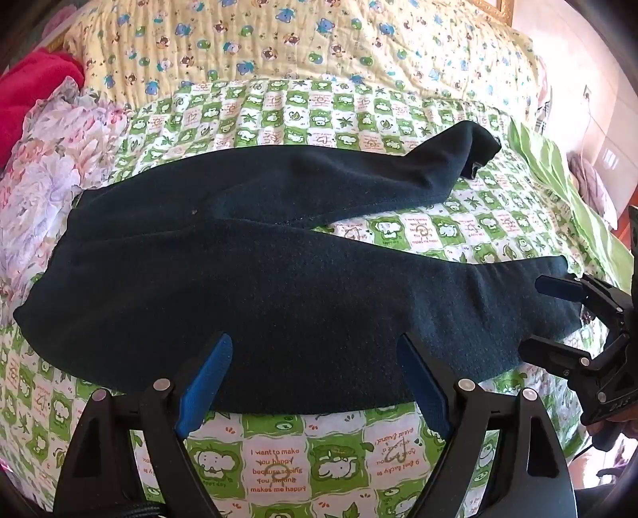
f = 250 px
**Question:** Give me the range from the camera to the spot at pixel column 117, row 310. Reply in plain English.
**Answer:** About 15.9 cm.

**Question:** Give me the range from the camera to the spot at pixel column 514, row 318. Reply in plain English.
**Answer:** About 18.2 cm.

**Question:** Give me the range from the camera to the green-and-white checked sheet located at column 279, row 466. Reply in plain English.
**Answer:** About 11.8 cm.

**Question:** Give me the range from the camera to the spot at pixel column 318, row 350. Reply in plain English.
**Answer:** About 16.4 cm.

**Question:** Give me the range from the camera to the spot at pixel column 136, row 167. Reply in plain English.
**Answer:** About 28.7 cm.

